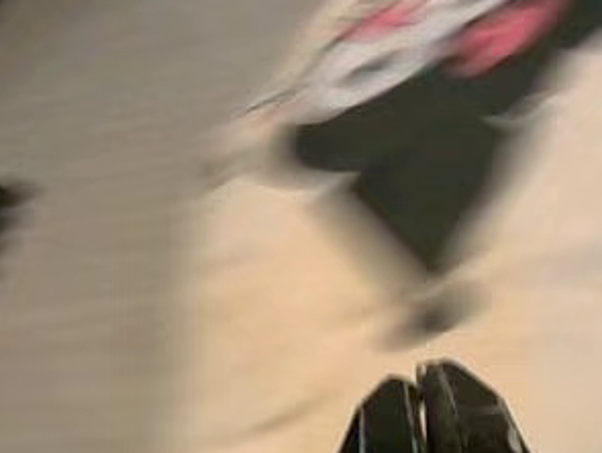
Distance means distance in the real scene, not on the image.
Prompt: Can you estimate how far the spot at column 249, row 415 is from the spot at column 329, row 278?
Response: Approx. 5.3 cm.

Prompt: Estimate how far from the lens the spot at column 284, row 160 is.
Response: Approx. 34.7 cm.

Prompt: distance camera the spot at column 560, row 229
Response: Approx. 25.0 cm.

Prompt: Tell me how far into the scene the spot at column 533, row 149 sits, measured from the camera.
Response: Approx. 27.5 cm.

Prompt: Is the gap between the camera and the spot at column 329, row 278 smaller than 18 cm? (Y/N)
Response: N.

